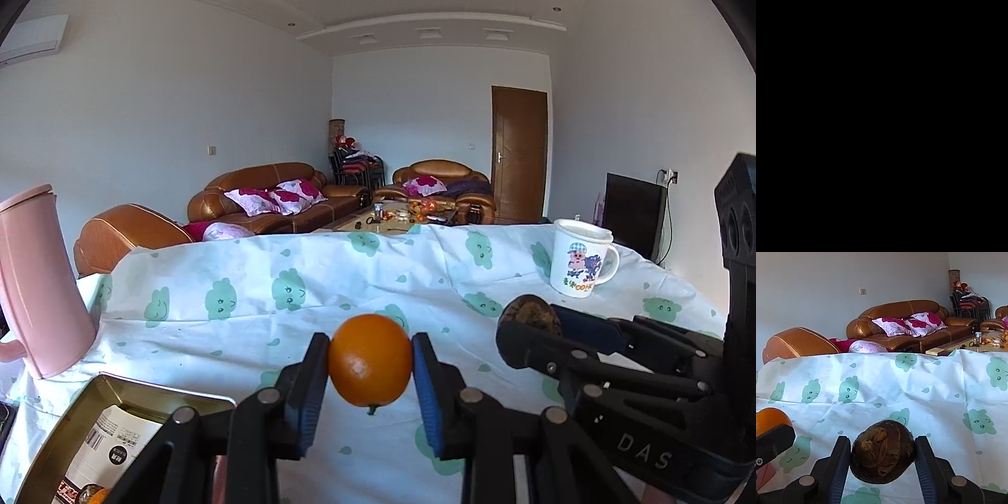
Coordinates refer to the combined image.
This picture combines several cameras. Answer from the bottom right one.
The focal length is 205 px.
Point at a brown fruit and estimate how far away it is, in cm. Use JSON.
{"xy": [882, 452], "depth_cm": 10.6}
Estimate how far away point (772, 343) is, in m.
1.467
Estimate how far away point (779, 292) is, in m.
2.067
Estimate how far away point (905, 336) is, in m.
2.357
